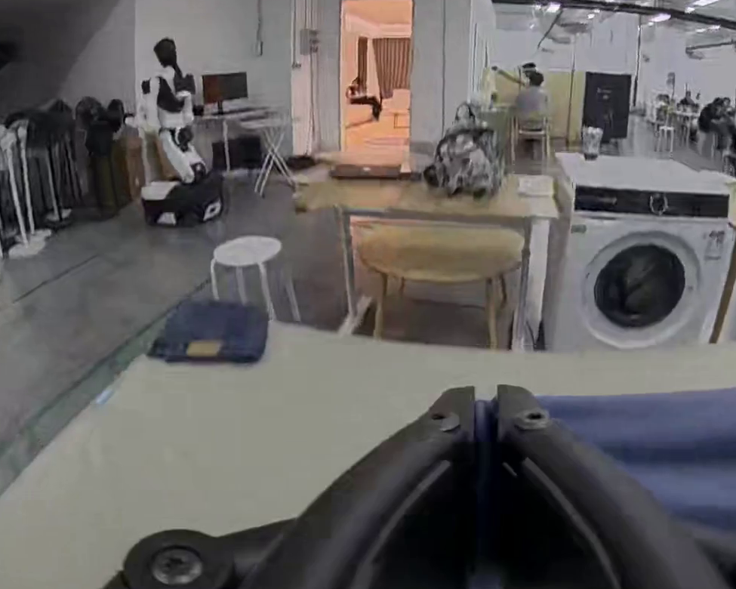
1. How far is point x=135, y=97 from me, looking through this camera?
Roughly 400.9 cm.
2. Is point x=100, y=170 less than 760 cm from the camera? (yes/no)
Yes
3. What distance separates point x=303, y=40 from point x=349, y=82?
Roughly 112.4 cm.
